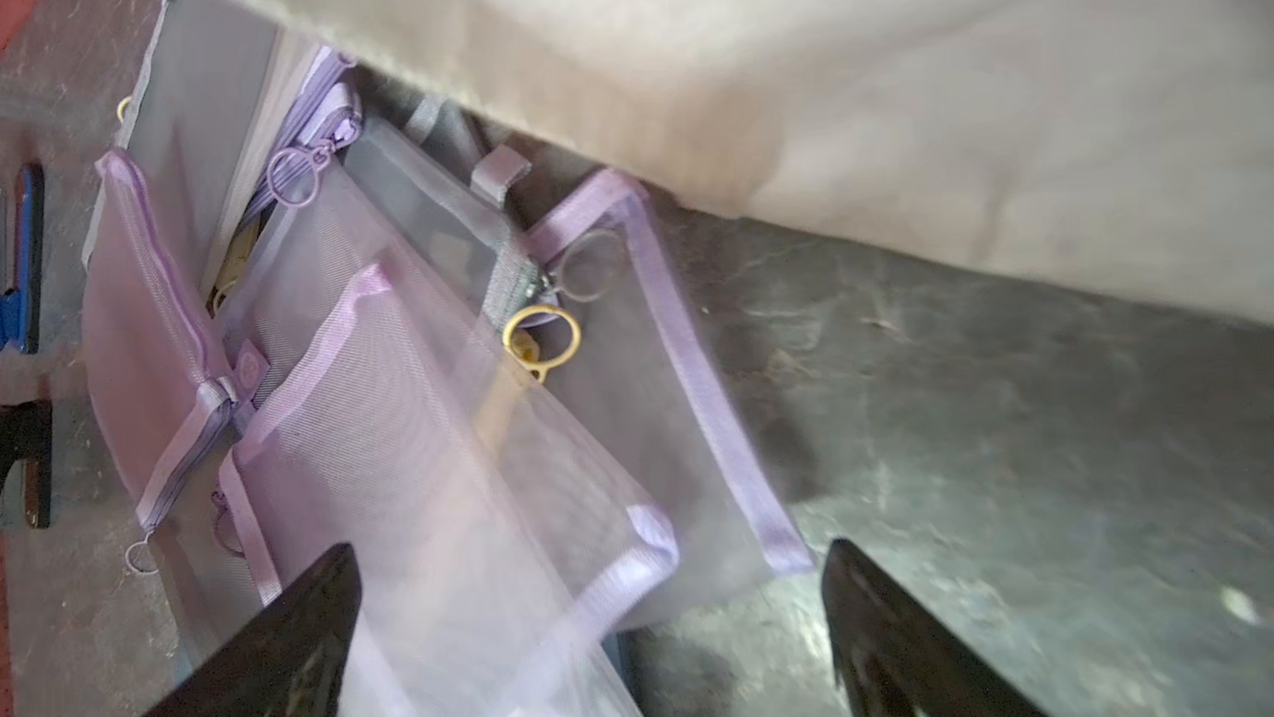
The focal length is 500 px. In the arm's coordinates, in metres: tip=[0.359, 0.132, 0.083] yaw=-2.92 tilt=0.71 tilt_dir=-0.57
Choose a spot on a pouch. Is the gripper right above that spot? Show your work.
Pouch: at (449, 475)
Spot straight below the gripper: (688, 485)
Error right in the picture ~ -0.079 m
Error up in the picture ~ -0.007 m, after correcting for the viewing angle (in raw pixels, the point is above the landing spot)
Picture right, in the arm's axes = (cos(yaw), sin(yaw)) = (cos(-2.92), sin(-2.92)) = (-0.976, -0.220)
Picture up, in the arm's axes = (-sin(yaw), cos(yaw)) = (0.220, -0.976)
Move = error right * picture right + error up * picture up = -0.079 * (-0.976, -0.220) + (-0.007) * (0.220, -0.976) = (0.076, 0.024) m
New position = tip + move = (0.359, 0.132) + (0.076, 0.024) = (0.435, 0.156) m
Length of the move = sqrt(0.076**2 + 0.024**2) = 0.080 m
Lined up (within 0.02 m)? 0.080 >= 0.02, so no
